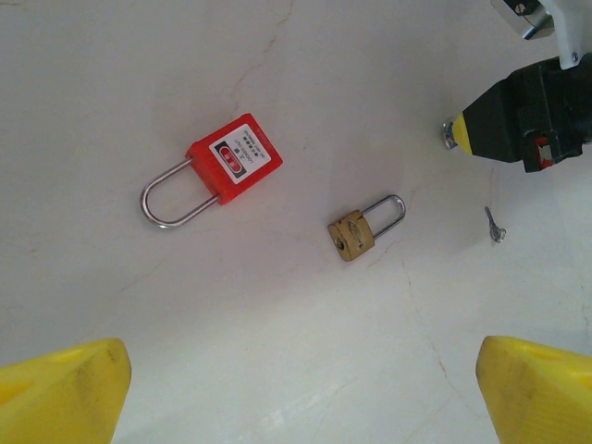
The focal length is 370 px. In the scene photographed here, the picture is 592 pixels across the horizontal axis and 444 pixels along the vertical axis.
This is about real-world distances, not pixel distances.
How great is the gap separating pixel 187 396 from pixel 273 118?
183 mm

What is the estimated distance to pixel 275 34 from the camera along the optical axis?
26.7cm

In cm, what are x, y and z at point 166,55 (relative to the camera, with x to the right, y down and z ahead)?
(-8.1, -10.4, 22.5)

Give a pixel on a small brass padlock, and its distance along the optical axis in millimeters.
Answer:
[356,231], 259 millimeters

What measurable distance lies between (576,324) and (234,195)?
0.41 metres

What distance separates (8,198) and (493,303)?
1.227 feet

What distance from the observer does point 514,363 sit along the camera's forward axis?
0.259 ft

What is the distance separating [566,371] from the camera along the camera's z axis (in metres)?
0.07

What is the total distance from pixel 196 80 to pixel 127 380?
192 mm

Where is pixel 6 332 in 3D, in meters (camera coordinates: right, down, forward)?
(-0.136, 0.052, 0.169)

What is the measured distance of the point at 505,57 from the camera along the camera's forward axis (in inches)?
16.39

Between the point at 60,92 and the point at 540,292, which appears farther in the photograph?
the point at 540,292

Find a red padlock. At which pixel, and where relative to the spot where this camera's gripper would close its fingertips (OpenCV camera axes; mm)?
(231, 162), offset (-40, -70, 120)

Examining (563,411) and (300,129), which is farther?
(300,129)

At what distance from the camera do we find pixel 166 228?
21.0 cm

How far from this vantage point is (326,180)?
26.9 cm

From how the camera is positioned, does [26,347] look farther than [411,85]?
No

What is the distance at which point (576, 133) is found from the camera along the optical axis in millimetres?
230

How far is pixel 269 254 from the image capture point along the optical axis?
23.8cm
